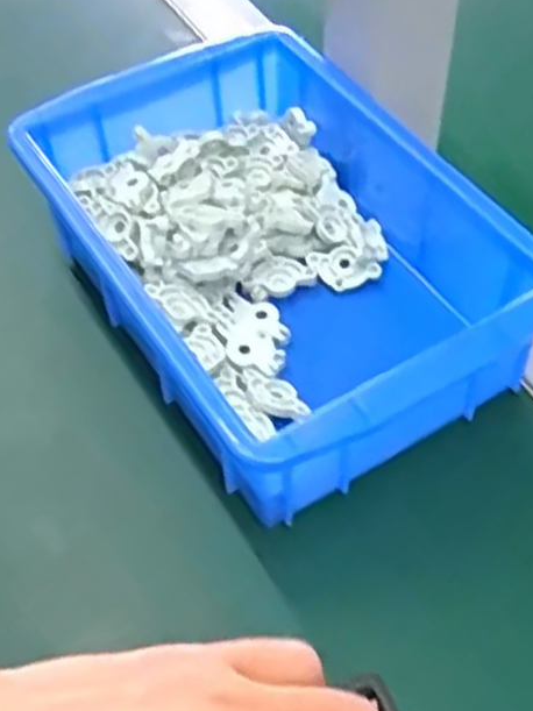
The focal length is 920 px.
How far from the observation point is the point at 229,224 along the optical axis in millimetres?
377

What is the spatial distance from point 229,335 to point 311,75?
132 mm

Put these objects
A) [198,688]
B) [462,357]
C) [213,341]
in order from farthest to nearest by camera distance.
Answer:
[213,341], [462,357], [198,688]

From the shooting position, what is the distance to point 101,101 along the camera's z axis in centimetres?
38.7

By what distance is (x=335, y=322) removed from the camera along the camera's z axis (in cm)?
37.5

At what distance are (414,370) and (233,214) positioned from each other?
12.5 cm

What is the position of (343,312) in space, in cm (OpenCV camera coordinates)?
(3.2, -1.8, 37.8)

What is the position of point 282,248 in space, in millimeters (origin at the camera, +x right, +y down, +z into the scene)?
(7, -45, 385)

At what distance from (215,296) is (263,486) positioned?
10.0 centimetres

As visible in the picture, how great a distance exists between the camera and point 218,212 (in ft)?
1.24

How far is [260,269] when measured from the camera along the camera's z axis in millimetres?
380

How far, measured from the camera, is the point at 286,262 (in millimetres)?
383

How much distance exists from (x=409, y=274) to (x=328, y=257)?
3.5 centimetres

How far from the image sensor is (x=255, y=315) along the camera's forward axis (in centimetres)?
37.1

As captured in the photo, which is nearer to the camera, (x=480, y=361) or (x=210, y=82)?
(x=480, y=361)

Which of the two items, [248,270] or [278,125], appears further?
[278,125]

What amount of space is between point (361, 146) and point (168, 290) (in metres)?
0.11

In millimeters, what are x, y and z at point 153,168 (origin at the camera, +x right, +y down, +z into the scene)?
(-47, -79, 386)

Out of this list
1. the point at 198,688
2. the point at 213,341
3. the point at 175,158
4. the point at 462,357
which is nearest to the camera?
the point at 198,688

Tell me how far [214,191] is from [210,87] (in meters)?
0.05

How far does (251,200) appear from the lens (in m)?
0.39

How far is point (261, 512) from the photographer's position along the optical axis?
1.040 ft

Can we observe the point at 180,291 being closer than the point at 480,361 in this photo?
No
